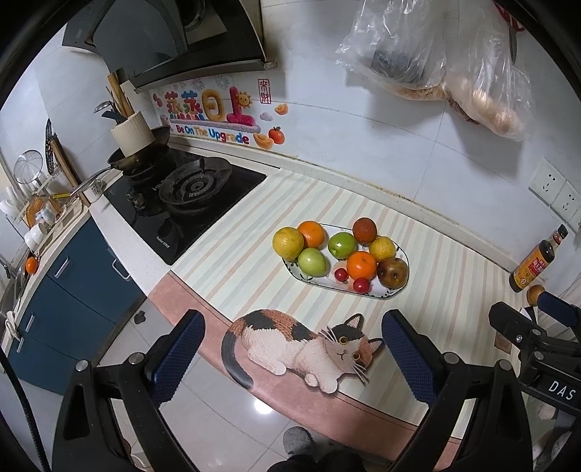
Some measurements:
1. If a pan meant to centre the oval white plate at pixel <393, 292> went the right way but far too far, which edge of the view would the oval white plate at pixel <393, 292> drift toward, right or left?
Left
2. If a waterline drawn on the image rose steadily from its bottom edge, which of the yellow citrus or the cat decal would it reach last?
The yellow citrus
